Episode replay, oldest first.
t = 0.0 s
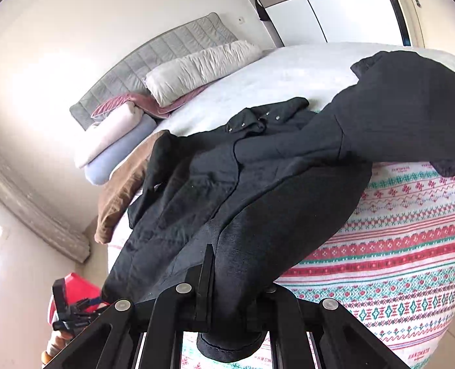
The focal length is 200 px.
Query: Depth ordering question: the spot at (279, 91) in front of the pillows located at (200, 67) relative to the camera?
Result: yes
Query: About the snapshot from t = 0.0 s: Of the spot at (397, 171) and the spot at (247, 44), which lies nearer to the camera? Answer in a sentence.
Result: The closer one is the spot at (397, 171).
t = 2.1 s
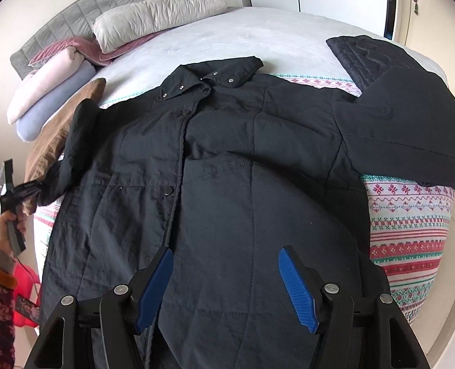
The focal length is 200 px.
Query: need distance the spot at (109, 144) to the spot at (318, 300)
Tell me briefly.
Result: Around 0.5 m, point to point.
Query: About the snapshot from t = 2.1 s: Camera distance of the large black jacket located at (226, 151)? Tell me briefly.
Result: Roughly 0.3 m from the viewpoint.
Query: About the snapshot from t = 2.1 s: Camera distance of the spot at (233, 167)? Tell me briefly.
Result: Close to 0.3 m.
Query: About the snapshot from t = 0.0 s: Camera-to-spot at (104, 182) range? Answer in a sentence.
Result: I'd estimate 1.2 m.
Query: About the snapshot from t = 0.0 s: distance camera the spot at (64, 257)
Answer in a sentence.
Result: The depth is 1.4 m.
